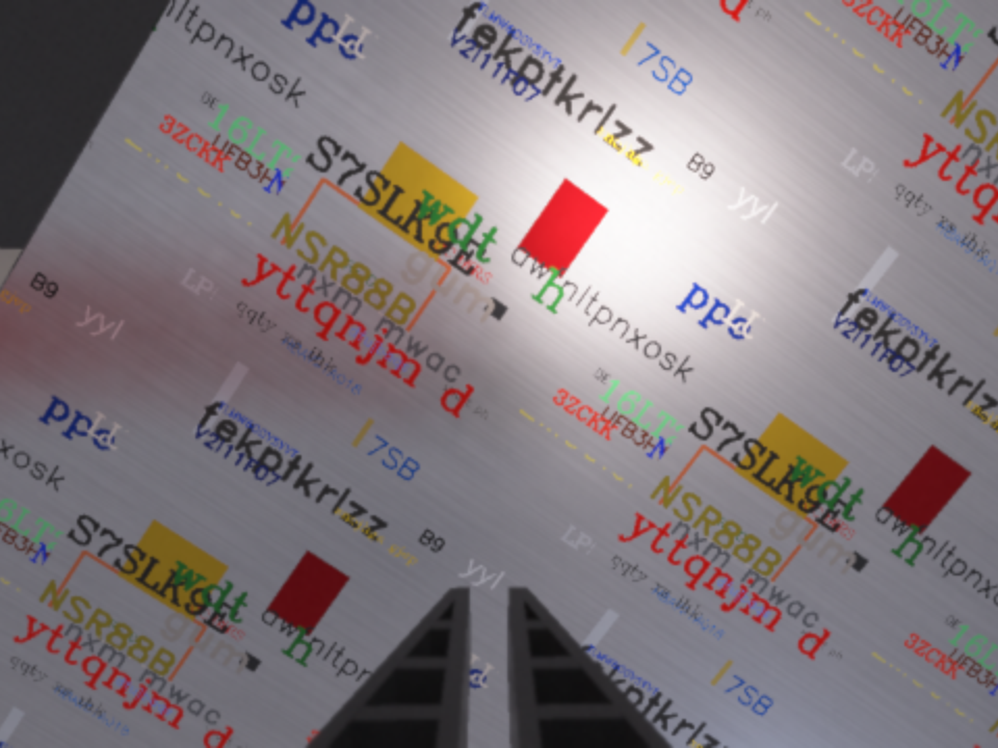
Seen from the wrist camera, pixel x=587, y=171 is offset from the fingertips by 3.3 cm to the right.
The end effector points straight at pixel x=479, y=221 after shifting 0.3 cm to the left and 8.2 cm up.
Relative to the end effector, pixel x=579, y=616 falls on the right.
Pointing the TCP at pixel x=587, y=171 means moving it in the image up.
